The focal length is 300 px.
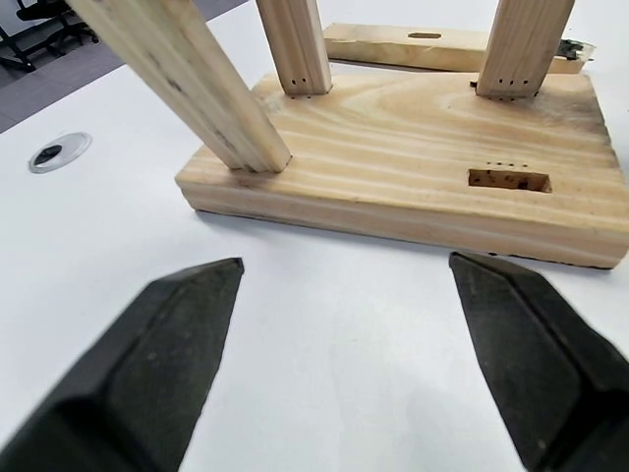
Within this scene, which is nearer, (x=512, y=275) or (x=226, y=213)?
(x=512, y=275)

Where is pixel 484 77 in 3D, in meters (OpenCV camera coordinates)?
(0.105, -0.115, 0.196)

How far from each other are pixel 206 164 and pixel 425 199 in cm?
13.9

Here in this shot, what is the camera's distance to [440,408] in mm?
124

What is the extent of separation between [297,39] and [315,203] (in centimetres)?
12.2

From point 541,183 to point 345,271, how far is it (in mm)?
114

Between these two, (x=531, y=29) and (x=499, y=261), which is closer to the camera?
(x=499, y=261)

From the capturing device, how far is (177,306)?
63 millimetres

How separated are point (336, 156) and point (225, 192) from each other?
2.87 inches

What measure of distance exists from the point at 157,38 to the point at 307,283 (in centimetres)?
12.7

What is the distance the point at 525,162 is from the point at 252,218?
0.165m

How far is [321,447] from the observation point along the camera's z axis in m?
0.121

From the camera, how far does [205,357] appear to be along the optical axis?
0.074 metres

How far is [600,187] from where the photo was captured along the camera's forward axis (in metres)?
0.148

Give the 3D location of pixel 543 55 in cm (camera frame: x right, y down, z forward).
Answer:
(13.1, -11.8, 17.7)

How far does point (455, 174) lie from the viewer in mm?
163

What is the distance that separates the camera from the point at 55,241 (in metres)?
0.212

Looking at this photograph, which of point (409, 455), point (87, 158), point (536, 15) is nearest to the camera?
point (409, 455)

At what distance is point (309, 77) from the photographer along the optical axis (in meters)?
0.223

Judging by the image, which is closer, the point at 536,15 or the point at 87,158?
the point at 536,15

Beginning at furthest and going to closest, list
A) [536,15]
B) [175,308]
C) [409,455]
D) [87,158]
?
1. [87,158]
2. [536,15]
3. [409,455]
4. [175,308]

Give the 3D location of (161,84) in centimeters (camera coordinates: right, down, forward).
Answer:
(-7.7, -8.0, 14.1)

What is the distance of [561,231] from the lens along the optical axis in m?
0.140
